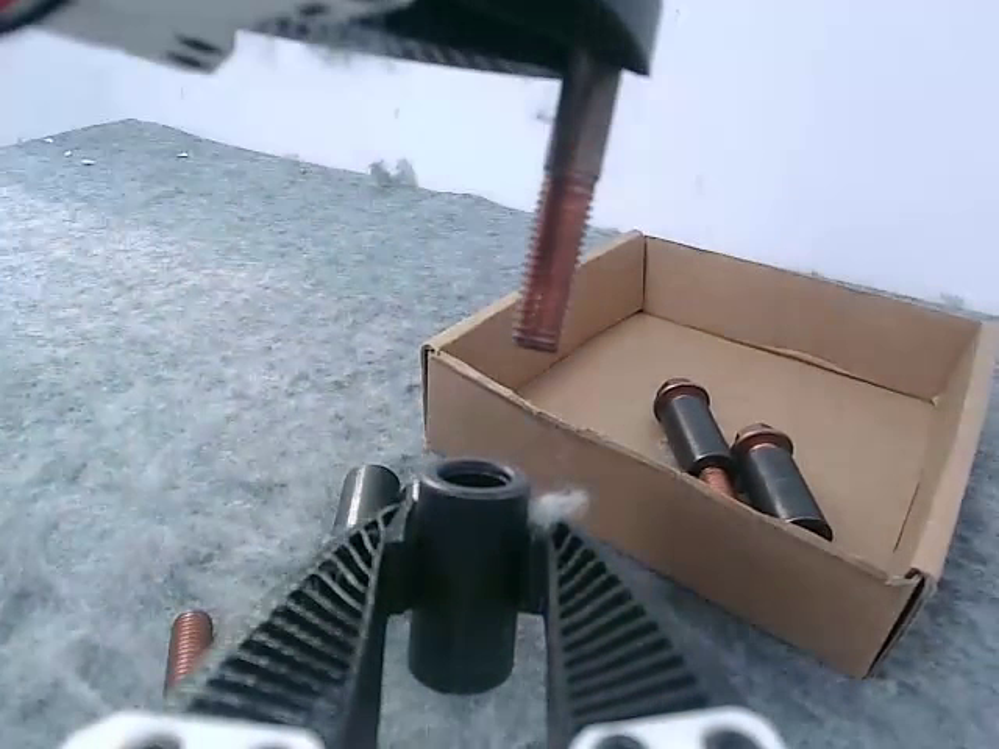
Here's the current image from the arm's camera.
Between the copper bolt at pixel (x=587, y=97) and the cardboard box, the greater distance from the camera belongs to the cardboard box.
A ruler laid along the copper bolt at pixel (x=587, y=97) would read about 4.5 centimetres.
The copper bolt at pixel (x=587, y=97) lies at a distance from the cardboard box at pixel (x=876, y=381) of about 23.2 centimetres.
